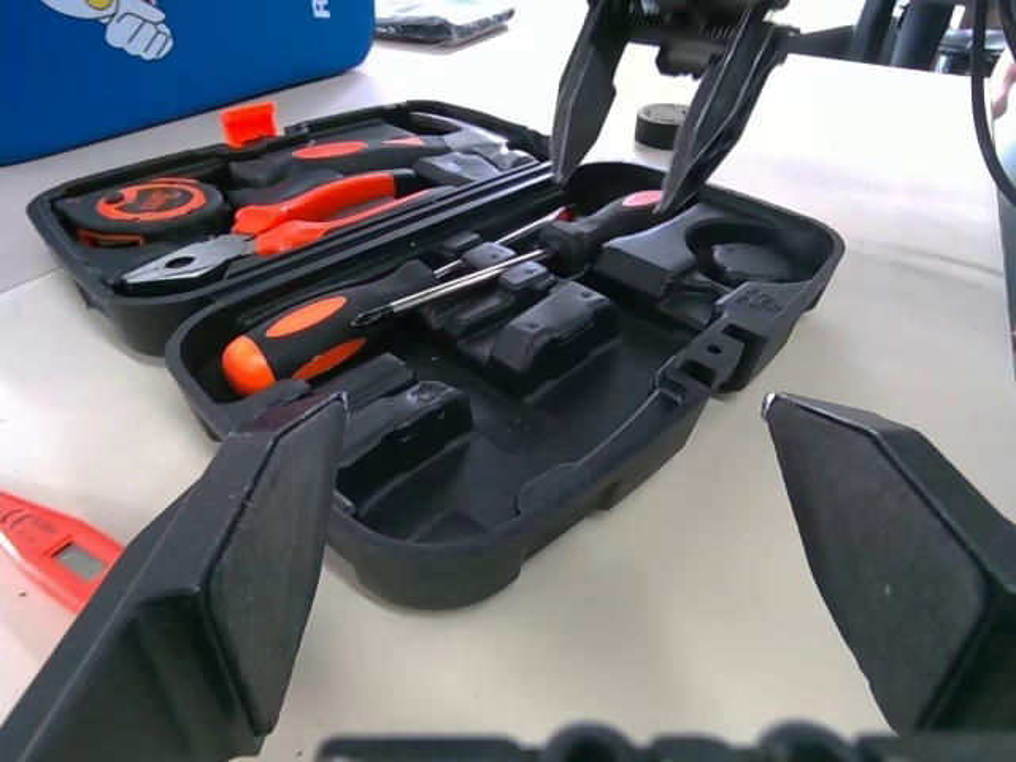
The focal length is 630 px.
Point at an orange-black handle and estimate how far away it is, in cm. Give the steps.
Location: (297, 345)
Edge pixels: (227, 379), (435, 281)
Size in the image = √((435 − 227)² + (379 − 281)²) = 230 px
True size ≈ 8.0 cm
Depth = focal length × true size / size in the image = 630 × 8.0 / 230 = 21.9 cm
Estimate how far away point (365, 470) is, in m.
0.168
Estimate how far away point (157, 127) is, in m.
0.408
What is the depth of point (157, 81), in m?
0.405
